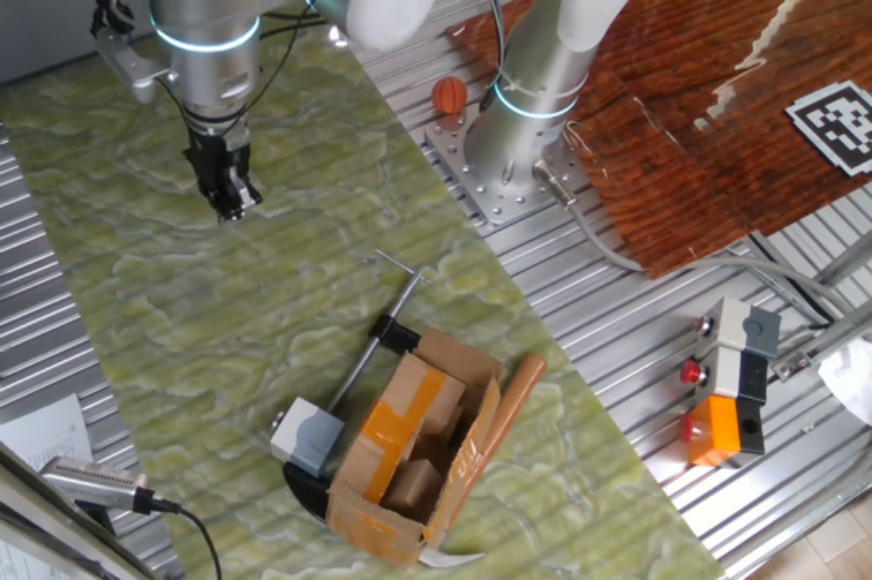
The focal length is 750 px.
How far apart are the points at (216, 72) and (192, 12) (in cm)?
7.1
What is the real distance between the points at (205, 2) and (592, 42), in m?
0.55
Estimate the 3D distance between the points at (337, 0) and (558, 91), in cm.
49.2
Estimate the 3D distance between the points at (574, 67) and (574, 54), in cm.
2.7
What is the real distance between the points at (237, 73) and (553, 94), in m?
0.51
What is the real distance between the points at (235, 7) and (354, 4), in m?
0.11
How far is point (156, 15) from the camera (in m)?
0.68
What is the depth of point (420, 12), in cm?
66.6
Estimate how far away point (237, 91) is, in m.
0.74
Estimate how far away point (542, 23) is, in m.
0.95
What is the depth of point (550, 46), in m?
0.97
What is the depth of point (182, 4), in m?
0.65
